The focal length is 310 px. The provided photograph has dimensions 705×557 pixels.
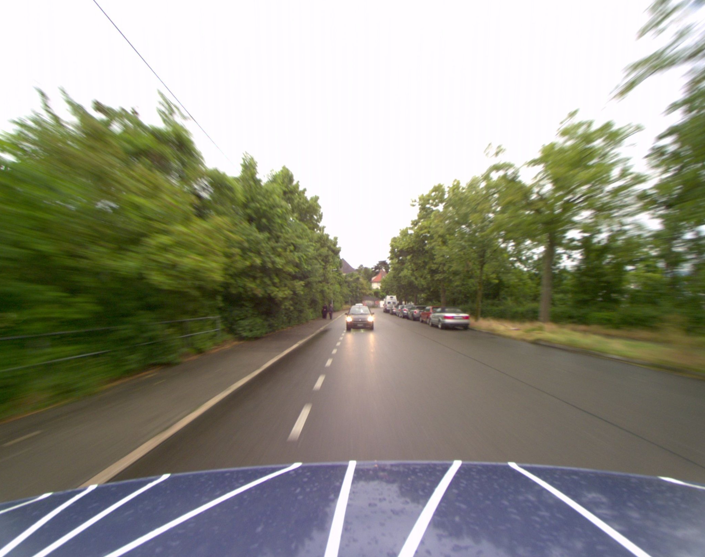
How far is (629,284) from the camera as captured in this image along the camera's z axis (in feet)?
60.6

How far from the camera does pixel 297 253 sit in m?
14.9

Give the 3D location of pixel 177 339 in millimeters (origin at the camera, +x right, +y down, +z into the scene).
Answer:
(-4765, 1669, 8366)

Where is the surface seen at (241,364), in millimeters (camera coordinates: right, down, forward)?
(-3049, 2372, 8383)

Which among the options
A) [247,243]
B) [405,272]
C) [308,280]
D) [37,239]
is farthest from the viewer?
[405,272]

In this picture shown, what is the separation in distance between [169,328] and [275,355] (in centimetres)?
320

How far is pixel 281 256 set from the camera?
1285 cm

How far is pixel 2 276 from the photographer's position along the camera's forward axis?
3.86m

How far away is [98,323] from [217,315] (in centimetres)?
529

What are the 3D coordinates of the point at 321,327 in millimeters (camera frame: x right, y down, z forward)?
(-2137, 3390, 21127)

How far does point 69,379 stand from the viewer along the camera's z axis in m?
5.26

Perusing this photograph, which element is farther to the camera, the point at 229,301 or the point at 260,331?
the point at 260,331

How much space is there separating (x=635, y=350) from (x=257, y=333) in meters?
12.8

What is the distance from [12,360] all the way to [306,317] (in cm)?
2065

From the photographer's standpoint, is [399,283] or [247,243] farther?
[399,283]

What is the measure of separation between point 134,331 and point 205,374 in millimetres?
1731

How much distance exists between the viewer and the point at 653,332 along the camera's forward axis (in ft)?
38.9

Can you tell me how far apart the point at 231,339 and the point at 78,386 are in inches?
249

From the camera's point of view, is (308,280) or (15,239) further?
(308,280)

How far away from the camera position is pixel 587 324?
51.6ft

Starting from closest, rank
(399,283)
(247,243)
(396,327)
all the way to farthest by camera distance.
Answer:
1. (247,243)
2. (396,327)
3. (399,283)

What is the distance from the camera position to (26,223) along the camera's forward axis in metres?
5.27

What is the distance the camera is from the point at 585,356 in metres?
9.33
